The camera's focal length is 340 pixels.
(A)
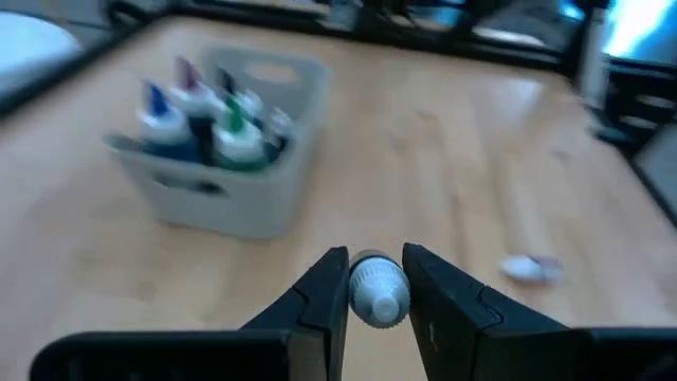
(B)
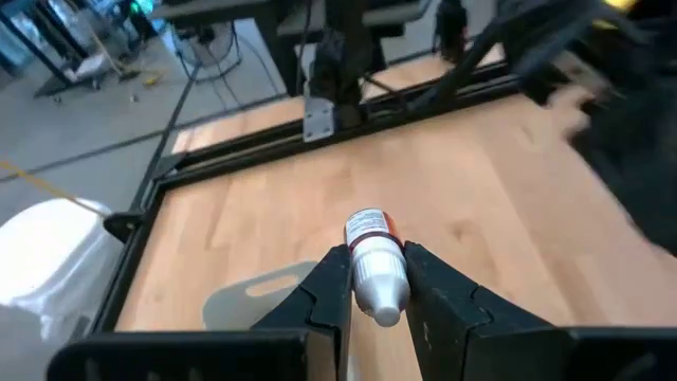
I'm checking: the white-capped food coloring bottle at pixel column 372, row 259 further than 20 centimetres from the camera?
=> No
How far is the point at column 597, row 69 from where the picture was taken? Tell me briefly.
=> That's 18.6 centimetres.
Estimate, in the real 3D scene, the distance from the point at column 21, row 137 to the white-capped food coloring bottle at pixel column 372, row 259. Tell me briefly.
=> Best guess: 440.8 centimetres.
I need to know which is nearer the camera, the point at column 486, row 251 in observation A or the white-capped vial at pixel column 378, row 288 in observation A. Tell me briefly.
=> The white-capped vial at pixel column 378, row 288 in observation A, it seems.
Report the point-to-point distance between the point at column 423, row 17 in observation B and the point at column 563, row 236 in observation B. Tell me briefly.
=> Just about 52.7 centimetres.
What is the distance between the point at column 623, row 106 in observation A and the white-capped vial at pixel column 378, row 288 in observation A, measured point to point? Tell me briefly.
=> Roughly 77.4 centimetres.
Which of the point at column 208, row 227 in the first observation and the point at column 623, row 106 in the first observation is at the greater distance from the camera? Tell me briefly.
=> The point at column 623, row 106 in the first observation is deeper.
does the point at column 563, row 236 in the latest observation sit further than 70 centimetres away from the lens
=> No
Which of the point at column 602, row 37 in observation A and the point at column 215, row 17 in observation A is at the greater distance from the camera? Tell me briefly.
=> The more distant is the point at column 215, row 17 in observation A.
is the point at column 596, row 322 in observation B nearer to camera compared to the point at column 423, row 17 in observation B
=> Yes
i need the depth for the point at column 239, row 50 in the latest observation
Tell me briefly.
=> Roughly 300.7 centimetres from the viewpoint.
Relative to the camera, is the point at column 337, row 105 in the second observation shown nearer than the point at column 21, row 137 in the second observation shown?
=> Yes
